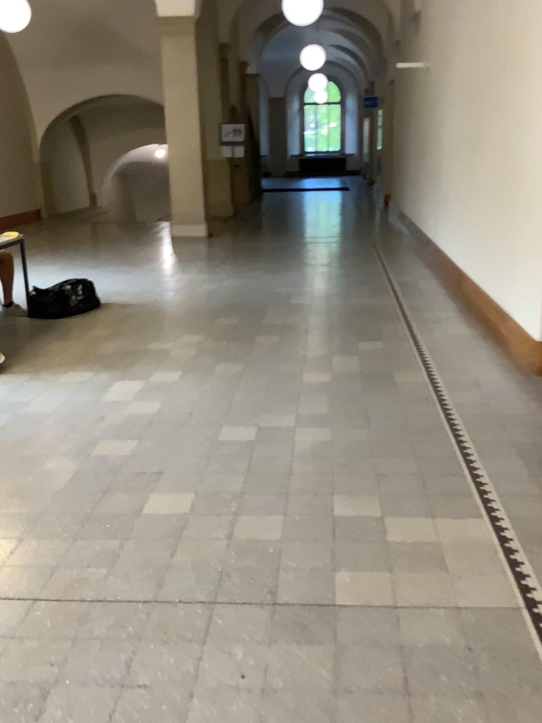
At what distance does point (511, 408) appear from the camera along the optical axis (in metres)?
4.16

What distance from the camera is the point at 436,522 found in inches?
117

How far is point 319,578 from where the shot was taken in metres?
2.63

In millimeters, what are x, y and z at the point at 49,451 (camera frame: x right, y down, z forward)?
(-1094, 443, 3749)

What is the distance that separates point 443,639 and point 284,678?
0.51 metres

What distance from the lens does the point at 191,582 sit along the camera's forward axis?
2622mm

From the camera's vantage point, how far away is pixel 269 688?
2102 mm

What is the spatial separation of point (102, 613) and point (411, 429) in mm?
1986

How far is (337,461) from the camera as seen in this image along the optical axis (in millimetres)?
3563

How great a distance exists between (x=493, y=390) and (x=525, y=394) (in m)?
0.18

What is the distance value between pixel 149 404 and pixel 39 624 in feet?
6.70

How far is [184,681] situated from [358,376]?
285 cm

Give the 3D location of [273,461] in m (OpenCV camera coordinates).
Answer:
(0.01, 0.48, 3.58)

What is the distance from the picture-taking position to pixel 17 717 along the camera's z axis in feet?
6.64

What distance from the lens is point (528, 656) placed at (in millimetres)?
2198

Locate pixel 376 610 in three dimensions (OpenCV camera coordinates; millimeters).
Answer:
(342, 809, 2438)

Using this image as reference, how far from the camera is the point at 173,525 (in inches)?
118
